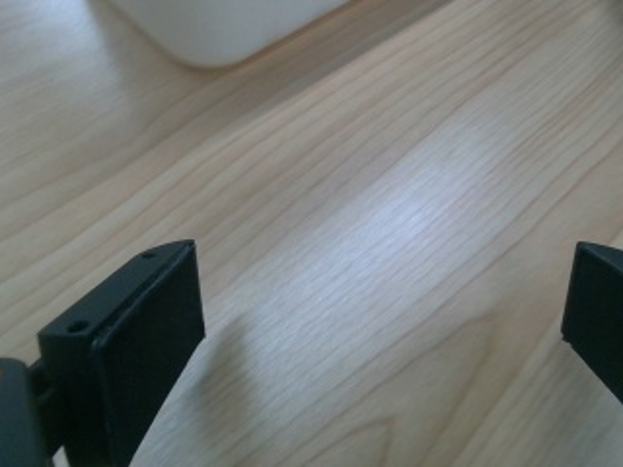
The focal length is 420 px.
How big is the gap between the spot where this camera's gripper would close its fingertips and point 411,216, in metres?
0.027

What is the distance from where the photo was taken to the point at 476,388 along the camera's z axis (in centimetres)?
10.5

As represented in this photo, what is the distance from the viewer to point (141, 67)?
0.574 feet

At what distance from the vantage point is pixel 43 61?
0.181 m

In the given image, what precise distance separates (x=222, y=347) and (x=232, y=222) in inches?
1.54

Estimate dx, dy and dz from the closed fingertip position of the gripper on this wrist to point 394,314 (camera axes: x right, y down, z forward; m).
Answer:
(0.004, 0.015, 0.005)

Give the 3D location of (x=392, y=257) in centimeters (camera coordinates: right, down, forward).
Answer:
(2.4, 0.7, 12.5)

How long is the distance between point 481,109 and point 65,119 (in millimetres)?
154

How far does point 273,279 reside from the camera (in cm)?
12.5

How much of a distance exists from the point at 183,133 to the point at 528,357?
0.437 ft

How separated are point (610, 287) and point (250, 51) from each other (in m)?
0.135

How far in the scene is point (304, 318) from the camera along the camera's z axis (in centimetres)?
11.9

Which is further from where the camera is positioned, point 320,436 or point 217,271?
point 217,271

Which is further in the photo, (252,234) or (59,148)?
(59,148)

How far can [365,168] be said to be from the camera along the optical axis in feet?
0.468

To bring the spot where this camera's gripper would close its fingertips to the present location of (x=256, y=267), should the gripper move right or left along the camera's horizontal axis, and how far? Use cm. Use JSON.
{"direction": "left", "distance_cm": 3.5}

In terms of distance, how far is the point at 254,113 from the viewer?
15.8 centimetres

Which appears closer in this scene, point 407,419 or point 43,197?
point 407,419

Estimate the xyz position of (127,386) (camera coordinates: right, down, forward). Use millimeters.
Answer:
(-28, 23, 67)

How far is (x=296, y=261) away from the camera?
127mm

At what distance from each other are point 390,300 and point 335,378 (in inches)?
1.04

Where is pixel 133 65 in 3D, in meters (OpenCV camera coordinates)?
(-0.071, -0.068, 0.176)

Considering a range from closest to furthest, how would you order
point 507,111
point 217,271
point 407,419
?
1. point 407,419
2. point 217,271
3. point 507,111

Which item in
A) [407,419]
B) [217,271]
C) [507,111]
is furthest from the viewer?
[507,111]

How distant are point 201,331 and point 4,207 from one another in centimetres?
9.6

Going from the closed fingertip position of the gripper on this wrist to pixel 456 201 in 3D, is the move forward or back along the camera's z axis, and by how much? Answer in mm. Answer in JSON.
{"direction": "forward", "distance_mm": 21}

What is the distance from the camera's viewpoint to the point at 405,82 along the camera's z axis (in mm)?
161
